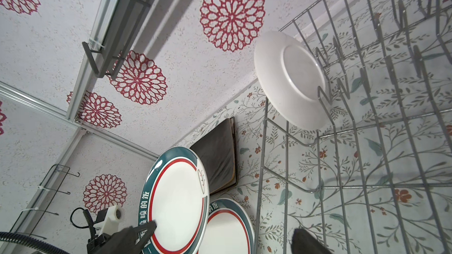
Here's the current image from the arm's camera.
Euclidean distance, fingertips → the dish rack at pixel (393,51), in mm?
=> 396 mm
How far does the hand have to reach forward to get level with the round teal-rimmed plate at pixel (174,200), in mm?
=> 189 mm
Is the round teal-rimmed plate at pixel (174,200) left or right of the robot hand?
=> left
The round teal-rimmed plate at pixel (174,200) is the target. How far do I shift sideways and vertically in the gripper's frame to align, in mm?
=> 75 mm to the left; 160 mm down
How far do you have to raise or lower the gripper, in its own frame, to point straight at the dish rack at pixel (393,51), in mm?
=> 85 mm up
